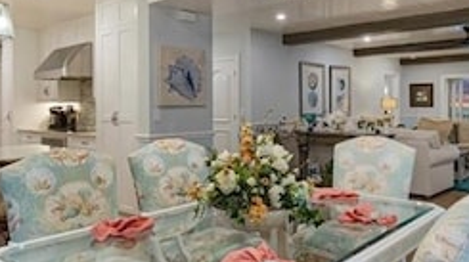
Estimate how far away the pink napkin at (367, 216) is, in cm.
201.4
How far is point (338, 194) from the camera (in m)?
2.381
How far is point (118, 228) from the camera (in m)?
1.858
